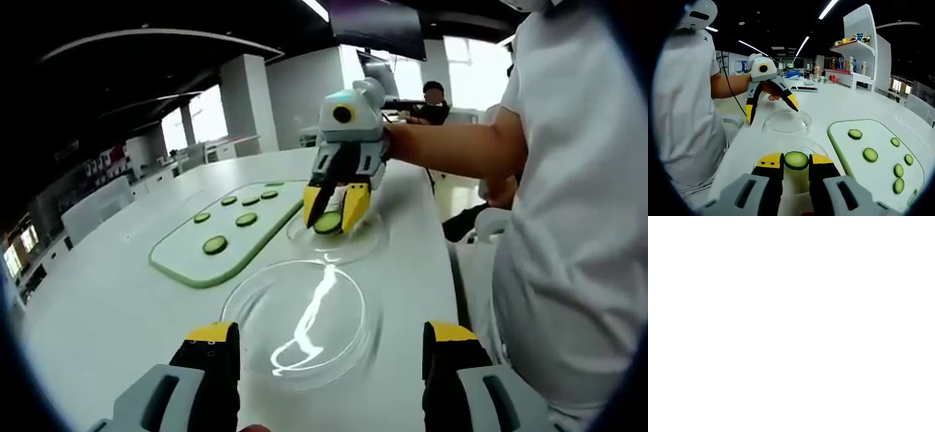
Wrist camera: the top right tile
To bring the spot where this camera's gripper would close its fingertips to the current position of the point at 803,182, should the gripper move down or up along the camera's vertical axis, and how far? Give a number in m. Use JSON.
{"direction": "down", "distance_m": 0.037}

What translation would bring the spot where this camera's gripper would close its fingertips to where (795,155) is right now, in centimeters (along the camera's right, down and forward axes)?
(-1.4, -0.2, -2.9)

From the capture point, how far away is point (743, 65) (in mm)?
4909

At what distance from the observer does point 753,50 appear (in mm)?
4649

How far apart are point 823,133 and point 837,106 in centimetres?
18.1

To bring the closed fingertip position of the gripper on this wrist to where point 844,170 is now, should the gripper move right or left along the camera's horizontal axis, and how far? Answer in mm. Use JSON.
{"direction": "right", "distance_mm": 58}

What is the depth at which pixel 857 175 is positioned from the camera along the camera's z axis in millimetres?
87

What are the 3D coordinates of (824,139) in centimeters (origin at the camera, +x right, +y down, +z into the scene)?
(5.4, 6.0, 17.3)

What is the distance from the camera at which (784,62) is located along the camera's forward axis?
562.0cm

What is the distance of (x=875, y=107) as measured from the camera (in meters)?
0.345

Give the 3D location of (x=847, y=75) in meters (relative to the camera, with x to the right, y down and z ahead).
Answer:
(0.519, -0.340, 0.839)

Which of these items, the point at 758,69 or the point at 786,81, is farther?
the point at 786,81

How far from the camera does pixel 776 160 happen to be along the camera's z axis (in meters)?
0.086

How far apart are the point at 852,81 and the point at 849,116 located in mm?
703

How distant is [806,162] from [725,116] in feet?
1.654

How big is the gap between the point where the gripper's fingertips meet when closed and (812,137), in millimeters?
53

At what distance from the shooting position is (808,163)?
9.3 centimetres

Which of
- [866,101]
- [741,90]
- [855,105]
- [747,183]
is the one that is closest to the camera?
[747,183]

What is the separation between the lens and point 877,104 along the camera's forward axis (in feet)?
1.268

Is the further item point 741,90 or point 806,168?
point 741,90

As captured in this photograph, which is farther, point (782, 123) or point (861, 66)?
point (861, 66)

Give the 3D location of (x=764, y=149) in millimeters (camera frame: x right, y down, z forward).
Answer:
(-55, 69, 144)

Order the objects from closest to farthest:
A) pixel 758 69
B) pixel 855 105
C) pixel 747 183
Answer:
1. pixel 747 183
2. pixel 758 69
3. pixel 855 105

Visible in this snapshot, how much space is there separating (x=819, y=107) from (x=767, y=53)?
634.3cm

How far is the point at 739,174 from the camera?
0.295 ft

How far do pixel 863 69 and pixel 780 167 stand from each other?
3.943ft

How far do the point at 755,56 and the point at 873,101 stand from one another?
62.8 cm
